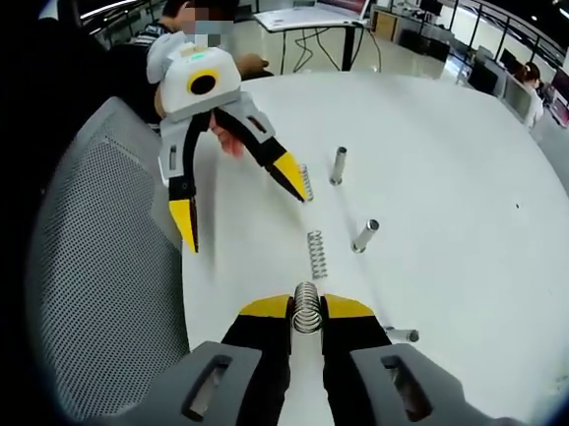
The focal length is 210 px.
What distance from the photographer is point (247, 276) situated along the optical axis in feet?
0.713

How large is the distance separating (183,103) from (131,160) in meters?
0.143

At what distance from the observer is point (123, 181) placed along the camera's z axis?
206mm

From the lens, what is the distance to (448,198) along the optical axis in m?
0.245

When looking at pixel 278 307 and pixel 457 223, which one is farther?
pixel 457 223

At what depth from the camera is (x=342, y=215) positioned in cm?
24.5

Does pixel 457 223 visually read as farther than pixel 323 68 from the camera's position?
No

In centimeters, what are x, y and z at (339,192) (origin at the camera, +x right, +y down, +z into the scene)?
(7.1, -2.7, 26.3)

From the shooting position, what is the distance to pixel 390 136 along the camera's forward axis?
0.315 m

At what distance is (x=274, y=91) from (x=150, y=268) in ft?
1.365

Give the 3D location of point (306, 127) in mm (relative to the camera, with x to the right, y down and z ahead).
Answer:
(37, -147, 335)

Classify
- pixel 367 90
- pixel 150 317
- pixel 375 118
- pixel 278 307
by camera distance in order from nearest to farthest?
pixel 278 307 → pixel 150 317 → pixel 375 118 → pixel 367 90

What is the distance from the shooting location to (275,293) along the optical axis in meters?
0.206

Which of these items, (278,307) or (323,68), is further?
(323,68)

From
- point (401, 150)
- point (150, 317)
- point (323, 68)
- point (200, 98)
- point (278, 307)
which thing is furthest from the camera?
point (323, 68)

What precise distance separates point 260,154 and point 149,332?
0.776 feet

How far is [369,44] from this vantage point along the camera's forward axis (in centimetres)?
244.2

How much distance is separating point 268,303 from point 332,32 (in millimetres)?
3388

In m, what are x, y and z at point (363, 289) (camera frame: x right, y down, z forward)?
(0.082, 0.082, 0.199)

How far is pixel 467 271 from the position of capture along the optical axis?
0.614 feet

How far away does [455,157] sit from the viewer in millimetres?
287

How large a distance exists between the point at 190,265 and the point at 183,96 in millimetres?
185

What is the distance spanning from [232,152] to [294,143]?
113 mm
